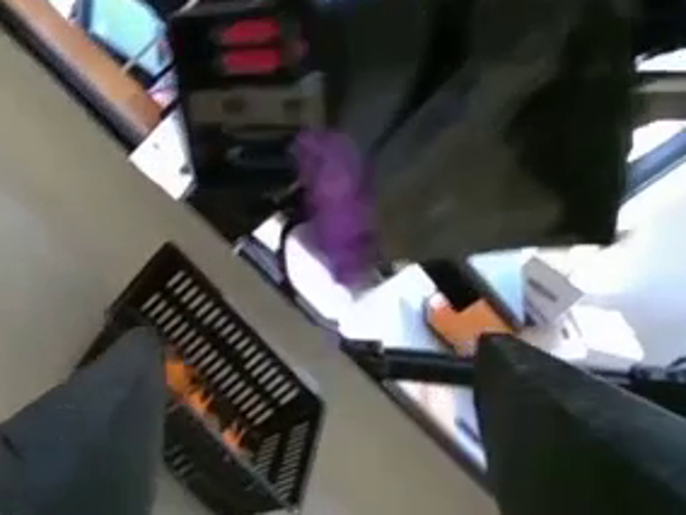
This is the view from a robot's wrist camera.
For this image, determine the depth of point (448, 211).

Approximately 16.3 centimeters.

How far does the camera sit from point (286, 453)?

48.4 centimeters.

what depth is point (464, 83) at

Looks like 17.6 centimeters.

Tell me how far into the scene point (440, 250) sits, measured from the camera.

16.3 centimeters.

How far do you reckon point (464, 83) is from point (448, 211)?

The distance is about 3.2 centimeters.

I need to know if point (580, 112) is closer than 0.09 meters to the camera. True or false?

false

